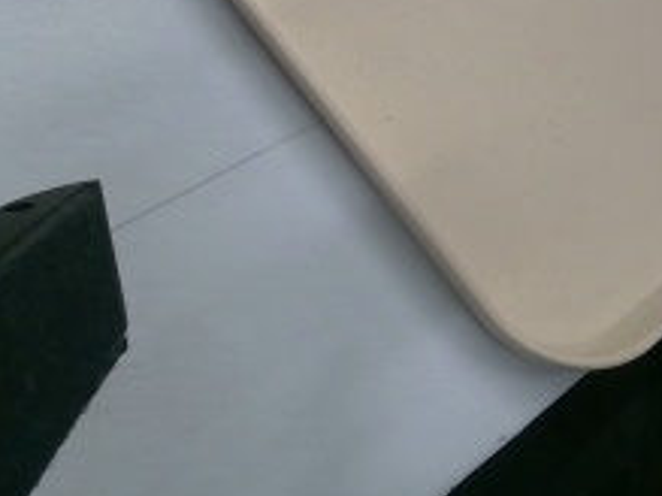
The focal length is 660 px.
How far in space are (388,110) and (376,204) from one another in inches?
1.25

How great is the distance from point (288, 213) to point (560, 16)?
12.7cm

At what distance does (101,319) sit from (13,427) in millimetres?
19

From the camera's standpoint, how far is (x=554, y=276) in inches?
7.51

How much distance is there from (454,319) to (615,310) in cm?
5.0

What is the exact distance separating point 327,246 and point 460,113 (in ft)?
0.209

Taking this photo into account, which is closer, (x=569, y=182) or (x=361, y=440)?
(x=361, y=440)

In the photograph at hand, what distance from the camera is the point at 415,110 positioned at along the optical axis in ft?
0.678

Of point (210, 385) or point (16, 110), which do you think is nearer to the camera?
point (210, 385)

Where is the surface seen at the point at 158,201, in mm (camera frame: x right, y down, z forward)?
(-47, -13, 185)

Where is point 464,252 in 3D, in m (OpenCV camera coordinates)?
(0.039, 0.001, 0.189)

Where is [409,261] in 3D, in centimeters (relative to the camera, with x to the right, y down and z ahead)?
(2.3, 0.4, 19.0)

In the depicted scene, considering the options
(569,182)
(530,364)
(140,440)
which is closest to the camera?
(140,440)

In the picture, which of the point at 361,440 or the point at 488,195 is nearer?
the point at 361,440

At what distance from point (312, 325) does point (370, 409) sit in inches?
1.07

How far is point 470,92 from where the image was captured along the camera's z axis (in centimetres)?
21.3

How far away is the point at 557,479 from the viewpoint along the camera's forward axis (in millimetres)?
236

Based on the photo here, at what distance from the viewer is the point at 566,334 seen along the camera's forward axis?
184mm

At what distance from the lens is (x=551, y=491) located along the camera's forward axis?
0.771ft

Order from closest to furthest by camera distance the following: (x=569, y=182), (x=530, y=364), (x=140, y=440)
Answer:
(x=140, y=440) → (x=530, y=364) → (x=569, y=182)

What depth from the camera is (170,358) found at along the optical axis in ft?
0.553

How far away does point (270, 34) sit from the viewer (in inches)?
8.04

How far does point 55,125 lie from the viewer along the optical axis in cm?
19.0
